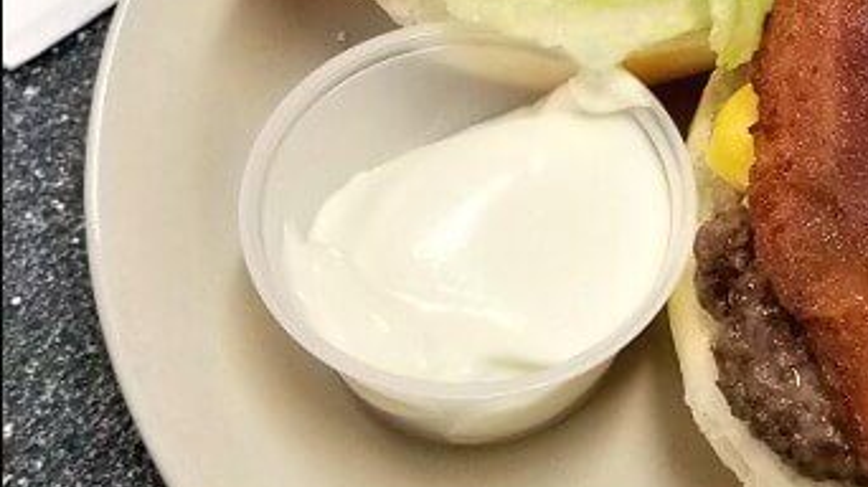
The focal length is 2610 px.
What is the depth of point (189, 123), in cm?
44.6
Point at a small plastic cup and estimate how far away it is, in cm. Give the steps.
Position in the image: (387, 128)
Endpoints: (321, 67), (579, 402)
Size in the image = √((579 − 321)² + (402 − 67)²) = 423 px
Physical size ≈ 7.1 cm
Distance = focal length × physical size ÷ size in the image = 2610 × 7.1 ÷ 423 = 43.8 cm
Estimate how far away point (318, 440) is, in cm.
42.5
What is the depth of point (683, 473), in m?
0.435
